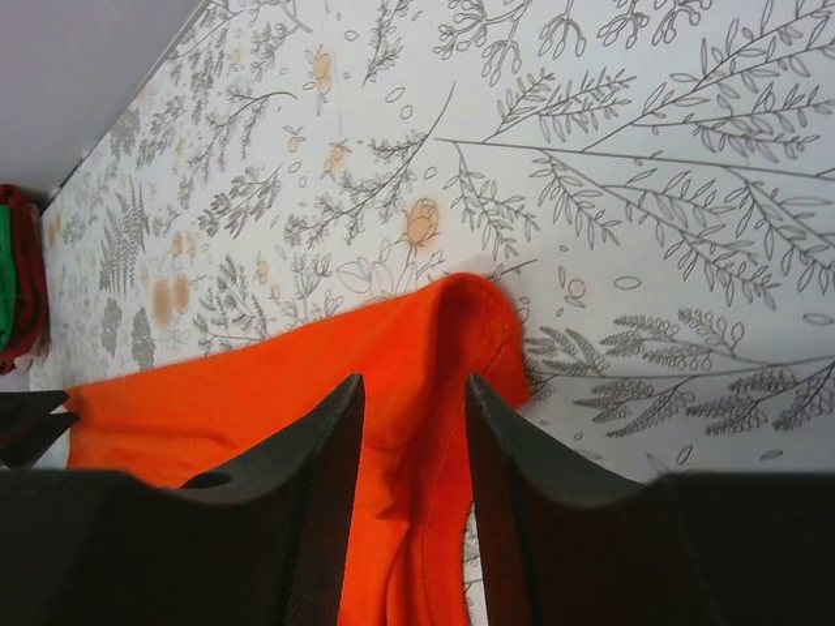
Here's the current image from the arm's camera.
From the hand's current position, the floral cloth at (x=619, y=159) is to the right.
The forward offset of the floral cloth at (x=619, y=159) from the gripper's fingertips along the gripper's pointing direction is 55 millimeters.
